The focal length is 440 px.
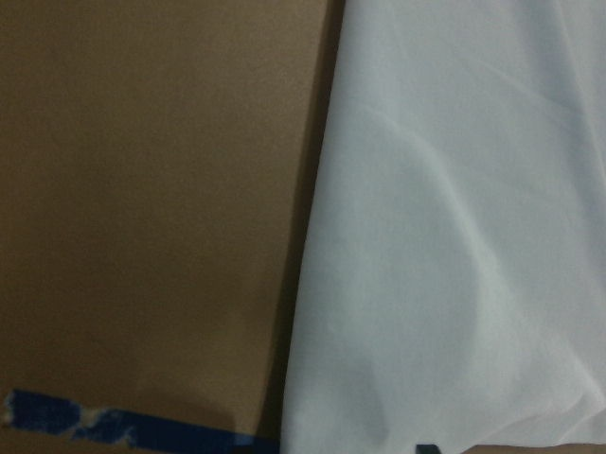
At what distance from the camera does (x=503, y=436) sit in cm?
22.9

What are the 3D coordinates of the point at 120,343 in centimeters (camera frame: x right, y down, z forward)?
(-5.5, 3.4, 13.2)

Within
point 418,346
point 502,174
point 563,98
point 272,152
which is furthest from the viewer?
point 563,98

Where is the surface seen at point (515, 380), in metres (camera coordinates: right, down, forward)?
(0.111, 0.079, 0.230)

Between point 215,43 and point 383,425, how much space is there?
159 millimetres

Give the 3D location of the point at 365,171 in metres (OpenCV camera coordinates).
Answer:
(0.025, -0.024, 0.179)

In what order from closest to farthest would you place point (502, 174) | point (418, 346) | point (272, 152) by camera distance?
1. point (272, 152)
2. point (418, 346)
3. point (502, 174)

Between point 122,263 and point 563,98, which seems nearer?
point 122,263

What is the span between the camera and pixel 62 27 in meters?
0.12

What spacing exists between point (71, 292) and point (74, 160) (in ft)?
0.12

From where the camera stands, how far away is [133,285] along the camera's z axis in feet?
0.44

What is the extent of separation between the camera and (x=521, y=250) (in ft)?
0.81

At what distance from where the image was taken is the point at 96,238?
12.8cm

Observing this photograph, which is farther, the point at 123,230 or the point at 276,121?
the point at 276,121

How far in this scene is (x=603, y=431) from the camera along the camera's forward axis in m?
0.30

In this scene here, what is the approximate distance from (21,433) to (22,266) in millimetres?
46

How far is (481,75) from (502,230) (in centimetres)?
8.1

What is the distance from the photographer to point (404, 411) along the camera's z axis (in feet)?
0.61

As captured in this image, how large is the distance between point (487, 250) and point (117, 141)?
0.594 ft

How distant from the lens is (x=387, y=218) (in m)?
0.19

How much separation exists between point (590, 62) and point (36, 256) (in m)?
0.33

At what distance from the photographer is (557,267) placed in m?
0.27

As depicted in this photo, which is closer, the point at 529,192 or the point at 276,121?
the point at 276,121
